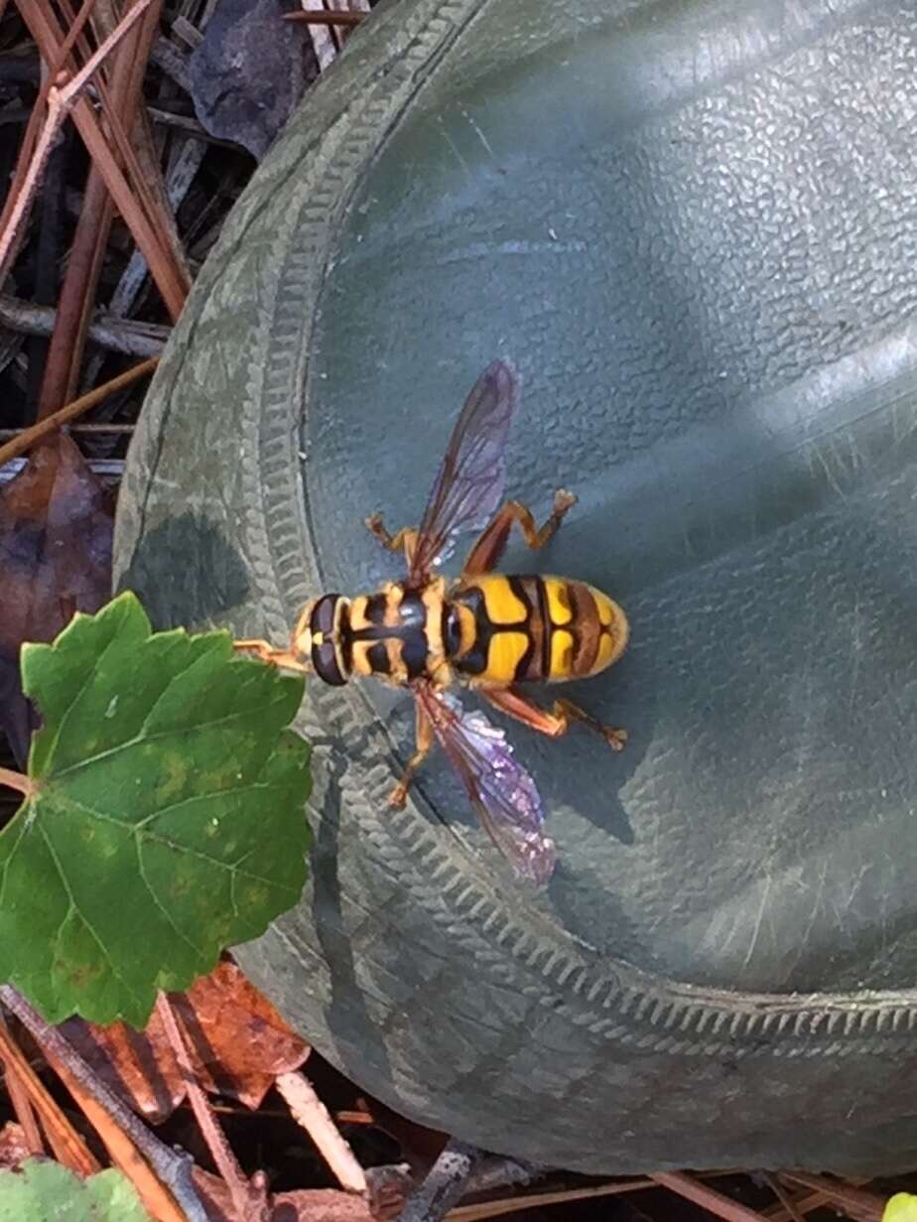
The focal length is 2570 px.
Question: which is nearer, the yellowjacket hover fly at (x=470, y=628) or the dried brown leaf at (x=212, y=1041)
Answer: yellowjacket hover fly

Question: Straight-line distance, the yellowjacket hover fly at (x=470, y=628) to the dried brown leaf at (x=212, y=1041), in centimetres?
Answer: 7.1

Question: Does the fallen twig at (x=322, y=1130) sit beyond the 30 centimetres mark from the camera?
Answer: No

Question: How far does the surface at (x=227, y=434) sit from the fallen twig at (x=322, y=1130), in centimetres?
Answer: 7.5

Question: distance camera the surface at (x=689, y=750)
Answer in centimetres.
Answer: 18.0

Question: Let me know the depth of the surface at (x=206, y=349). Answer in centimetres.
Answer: 19.1

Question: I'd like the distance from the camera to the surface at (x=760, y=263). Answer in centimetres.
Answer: 17.7

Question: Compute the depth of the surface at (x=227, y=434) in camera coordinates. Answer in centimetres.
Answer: 18.6

